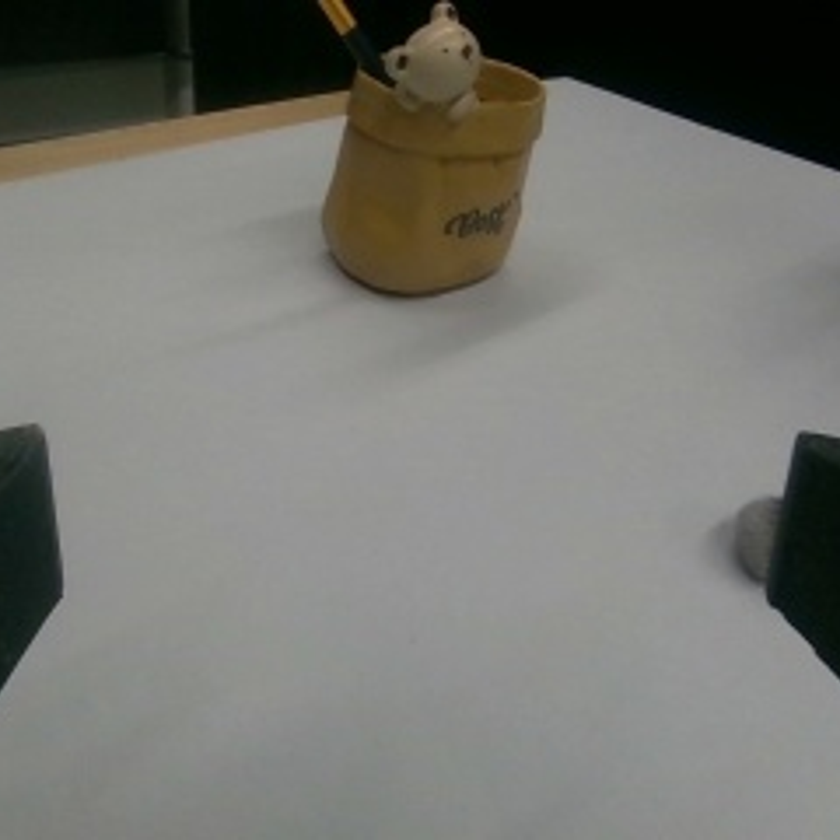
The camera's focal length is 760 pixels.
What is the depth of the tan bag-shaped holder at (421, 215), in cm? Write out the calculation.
Physical size ~ 7.4 cm
Opposite edges: (340, 152), (521, 195)
Size in pixels = sqrt((521 - 340)**2 + (195 - 152)**2) = 186 px
Distance = focal length * physical size / size in pixels = 760 * 7.4 / 186 = 30.2 cm
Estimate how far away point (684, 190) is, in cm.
43.7
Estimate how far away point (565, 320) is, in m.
0.313
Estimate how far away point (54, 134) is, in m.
1.628
